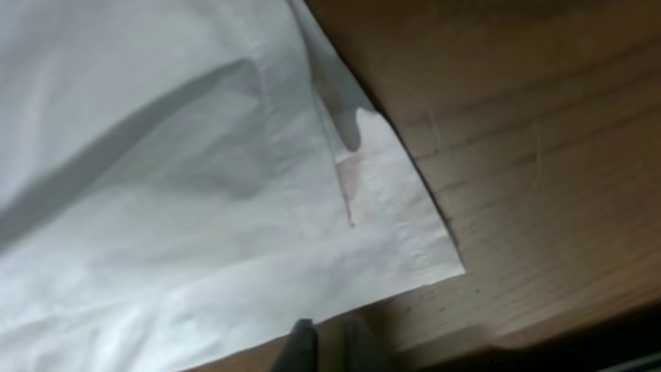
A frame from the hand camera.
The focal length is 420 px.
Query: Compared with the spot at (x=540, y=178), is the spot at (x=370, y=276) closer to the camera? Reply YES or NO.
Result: NO
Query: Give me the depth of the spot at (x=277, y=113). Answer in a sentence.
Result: In this image, the depth of the spot at (x=277, y=113) is roughly 16 centimetres.
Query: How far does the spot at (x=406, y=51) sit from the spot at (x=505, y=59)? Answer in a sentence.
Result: The distance of the spot at (x=505, y=59) from the spot at (x=406, y=51) is about 4 centimetres.
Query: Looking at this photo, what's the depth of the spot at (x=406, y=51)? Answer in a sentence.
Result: The distance from the camera to the spot at (x=406, y=51) is 15 centimetres.
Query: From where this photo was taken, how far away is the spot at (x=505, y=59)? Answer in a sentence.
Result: The depth at the spot at (x=505, y=59) is 15 centimetres.
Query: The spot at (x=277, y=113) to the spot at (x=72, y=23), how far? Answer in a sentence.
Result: The real-world distance between the spot at (x=277, y=113) and the spot at (x=72, y=23) is approximately 7 centimetres.
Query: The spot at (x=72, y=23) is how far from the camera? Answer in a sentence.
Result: The estimated depth of the spot at (x=72, y=23) from the camera is 14 centimetres.
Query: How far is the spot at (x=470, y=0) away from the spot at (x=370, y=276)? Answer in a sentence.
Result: distance from the spot at (x=470, y=0) to the spot at (x=370, y=276) is roughly 12 centimetres
